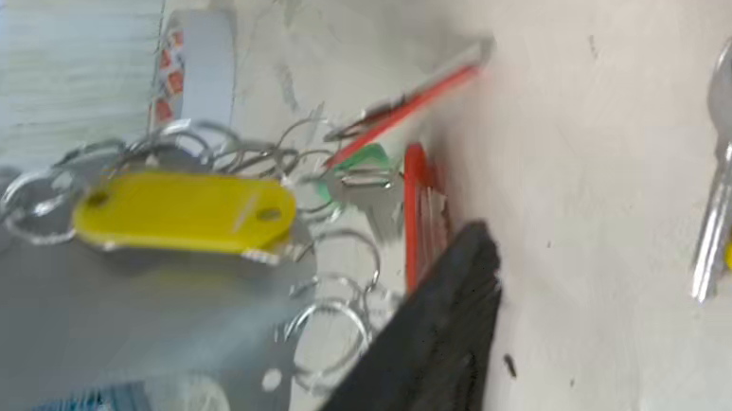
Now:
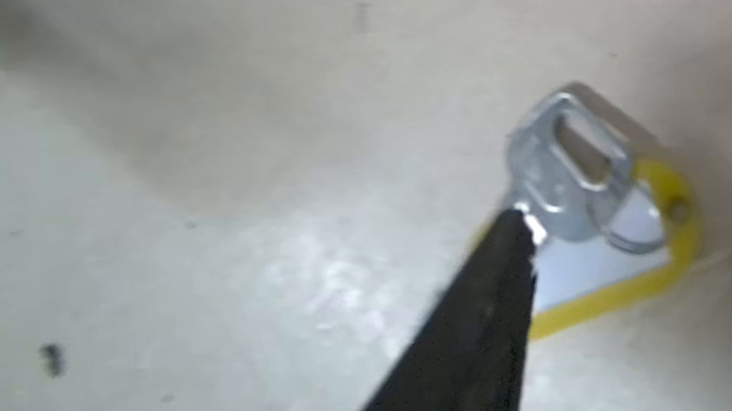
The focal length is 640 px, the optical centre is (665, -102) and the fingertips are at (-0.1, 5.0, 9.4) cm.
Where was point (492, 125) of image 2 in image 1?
[695, 90]
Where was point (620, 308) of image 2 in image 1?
out of view
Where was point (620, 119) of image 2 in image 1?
out of view
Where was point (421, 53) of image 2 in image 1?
[634, 56]
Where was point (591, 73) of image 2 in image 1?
out of view
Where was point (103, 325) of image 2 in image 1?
[528, 331]
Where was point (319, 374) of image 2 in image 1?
[652, 345]
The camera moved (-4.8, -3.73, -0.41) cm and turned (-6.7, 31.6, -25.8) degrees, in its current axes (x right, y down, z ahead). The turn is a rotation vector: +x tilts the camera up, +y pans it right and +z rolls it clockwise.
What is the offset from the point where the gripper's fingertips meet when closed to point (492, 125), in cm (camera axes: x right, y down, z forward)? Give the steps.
Same point in image 1: (695, 90)
Lens distortion: small
With the camera's turn undone = (695, 90) rotated by (6.7, -31.6, 25.8) degrees = (240, -57)
Shift in x = 240 - 492 = -252 px
Pixels from centre = 240 - 665 = -425 px
Depth = (focal length * move right - pixels from centre * move ahead) / shift = (640 * (-4.8) - (-425) * (-0.41)) / (-252) = (-3072 - 174.25) / (-252) = -3246.25 / (-252) = 12.9 cm
Right of the camera ~ -3.5 cm
Down from the camera ~ 4.3 cm
From the fingertips = (right, down, depth) - fingertips = (-3.5, 4.3, 12.9) - (-0.1, 5.0, 9.4) = (-3.4, -0.7, 3.5) cm
If I closed now, would that point be between the fingertips? no
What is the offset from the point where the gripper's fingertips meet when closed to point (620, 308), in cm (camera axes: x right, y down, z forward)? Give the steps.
Same point in image 1: out of view, so can't triangulate
Depth ~ 12.4 cm
Right of the camera ~ -0.9 cm
Down from the camera ~ 7.5 cm
From the fingertips = (right, down, depth) - fingertips = (-0.9, 7.5, 12.4) - (-0.1, 5.0, 9.4) = (-0.8, 2.5, 3.0) cm
If I closed now, would that point be between the fingertips? no
